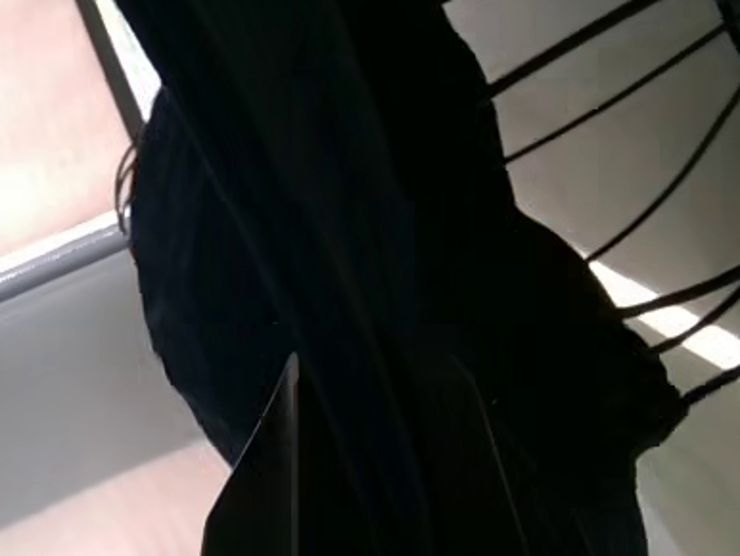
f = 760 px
Give the range difference of the point at (110,497) relative to the point at (461,495). I need it in centimetres.

About 81.1 cm.

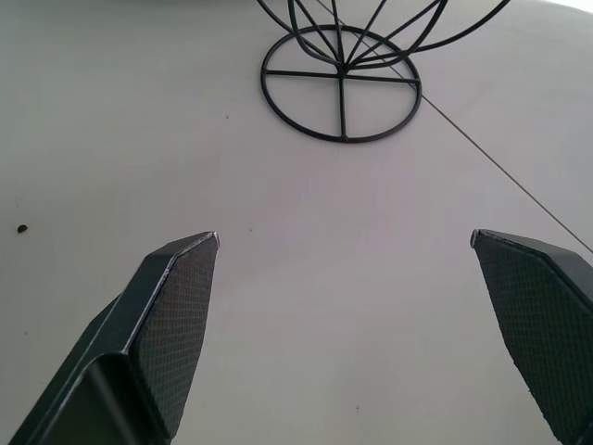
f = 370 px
Give the range difference of the point at (462,93) relative to the point at (489,189). I need it in centimetres.

About 4.3 cm.

